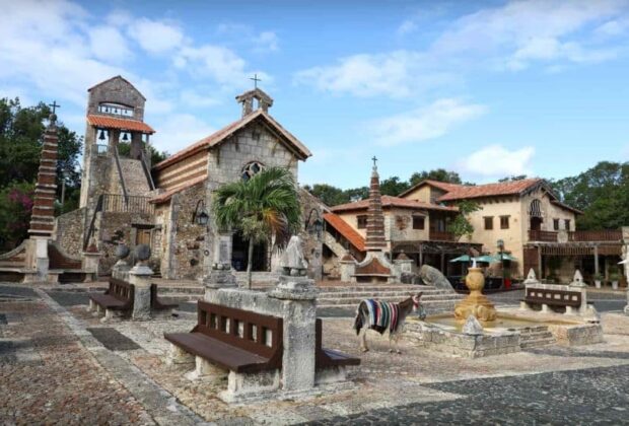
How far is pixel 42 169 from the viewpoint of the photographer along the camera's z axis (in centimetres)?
2098

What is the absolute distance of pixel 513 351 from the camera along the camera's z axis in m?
9.06

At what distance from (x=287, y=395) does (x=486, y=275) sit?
31620 mm

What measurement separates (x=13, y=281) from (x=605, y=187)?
50057mm

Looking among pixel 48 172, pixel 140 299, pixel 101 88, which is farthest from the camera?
pixel 101 88

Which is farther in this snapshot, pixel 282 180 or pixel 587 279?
pixel 587 279

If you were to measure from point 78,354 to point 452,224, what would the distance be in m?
31.3

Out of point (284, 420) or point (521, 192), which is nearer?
point (284, 420)

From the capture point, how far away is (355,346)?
29.6 feet

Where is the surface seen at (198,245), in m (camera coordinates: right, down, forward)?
(-5.30, 1.51, 21.67)

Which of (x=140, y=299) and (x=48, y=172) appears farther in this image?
(x=48, y=172)

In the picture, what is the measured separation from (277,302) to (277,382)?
2.76 feet

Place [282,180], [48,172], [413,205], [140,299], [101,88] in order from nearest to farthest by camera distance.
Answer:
[140,299]
[282,180]
[48,172]
[101,88]
[413,205]

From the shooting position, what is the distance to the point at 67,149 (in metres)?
45.1

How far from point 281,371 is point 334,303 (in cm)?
1266

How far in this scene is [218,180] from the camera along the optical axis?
22625mm

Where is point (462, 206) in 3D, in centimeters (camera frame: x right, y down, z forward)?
(1094, -49, 3519)

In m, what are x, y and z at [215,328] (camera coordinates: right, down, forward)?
(-1.34, 1.56, 6.44)

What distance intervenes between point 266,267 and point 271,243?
4.38ft

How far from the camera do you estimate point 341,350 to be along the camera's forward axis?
8508 mm

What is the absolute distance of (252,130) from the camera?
23.8 m

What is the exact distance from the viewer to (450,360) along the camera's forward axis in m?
8.18

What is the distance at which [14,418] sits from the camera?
4.43m
